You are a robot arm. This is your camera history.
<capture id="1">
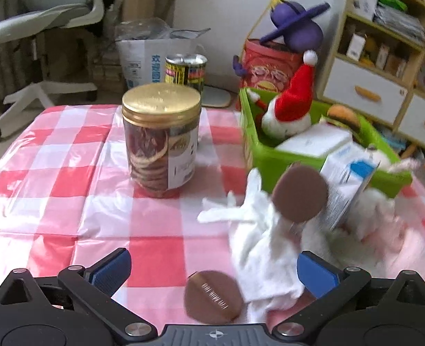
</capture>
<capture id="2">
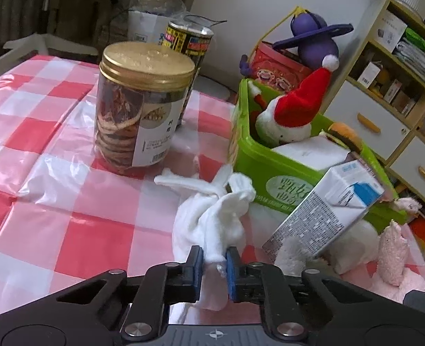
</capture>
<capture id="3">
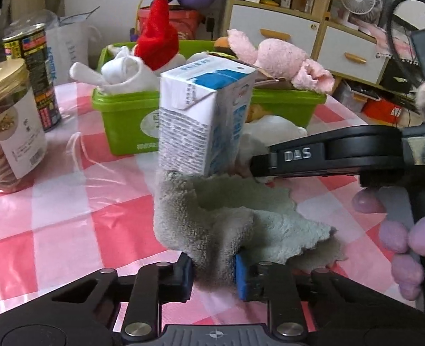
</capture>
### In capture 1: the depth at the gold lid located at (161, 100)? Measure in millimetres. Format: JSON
{"result_mm": 243}

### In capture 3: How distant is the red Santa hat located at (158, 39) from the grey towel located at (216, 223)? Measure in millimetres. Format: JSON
{"result_mm": 202}

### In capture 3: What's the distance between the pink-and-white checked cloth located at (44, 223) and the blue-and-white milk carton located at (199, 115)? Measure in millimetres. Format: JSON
{"result_mm": 151}

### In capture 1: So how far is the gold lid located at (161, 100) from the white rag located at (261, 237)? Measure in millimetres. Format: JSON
{"result_mm": 157}

